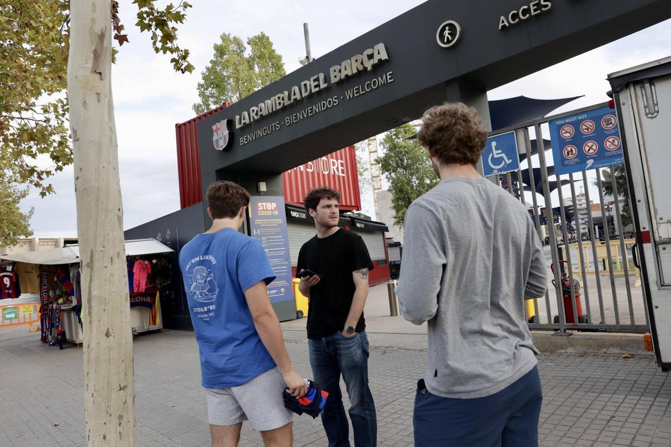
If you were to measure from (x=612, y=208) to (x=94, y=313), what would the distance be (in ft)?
19.5

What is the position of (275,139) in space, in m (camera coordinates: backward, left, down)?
(-9.52, 1.17, -1.63)

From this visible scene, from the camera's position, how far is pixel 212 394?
255cm

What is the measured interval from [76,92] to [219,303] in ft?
5.04

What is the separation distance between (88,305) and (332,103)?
6298 mm

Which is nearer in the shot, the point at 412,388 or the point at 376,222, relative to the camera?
the point at 412,388

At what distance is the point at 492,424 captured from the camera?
5.21 ft

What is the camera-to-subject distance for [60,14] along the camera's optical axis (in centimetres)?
486

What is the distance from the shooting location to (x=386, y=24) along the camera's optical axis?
7.54 meters

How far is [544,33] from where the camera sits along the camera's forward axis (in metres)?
5.91

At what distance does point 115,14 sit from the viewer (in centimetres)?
537

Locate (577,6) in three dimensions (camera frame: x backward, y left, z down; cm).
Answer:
(-566, -279, -250)

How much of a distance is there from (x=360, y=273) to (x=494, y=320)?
166cm

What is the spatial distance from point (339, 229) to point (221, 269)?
1234 mm

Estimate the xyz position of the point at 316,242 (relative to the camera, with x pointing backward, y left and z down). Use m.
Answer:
(-3.51, 0.14, 0.13)

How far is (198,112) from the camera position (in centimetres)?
2747

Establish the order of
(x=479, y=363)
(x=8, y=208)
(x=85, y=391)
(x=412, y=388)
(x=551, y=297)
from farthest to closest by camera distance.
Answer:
(x=8, y=208), (x=551, y=297), (x=412, y=388), (x=85, y=391), (x=479, y=363)

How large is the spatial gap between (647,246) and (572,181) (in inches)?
70.0

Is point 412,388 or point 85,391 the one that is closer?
point 85,391

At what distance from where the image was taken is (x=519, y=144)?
6.62 m

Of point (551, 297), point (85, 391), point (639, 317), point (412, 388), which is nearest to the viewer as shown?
point (85, 391)

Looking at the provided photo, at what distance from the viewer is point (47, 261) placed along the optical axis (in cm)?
1161

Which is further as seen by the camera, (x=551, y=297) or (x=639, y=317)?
(x=551, y=297)
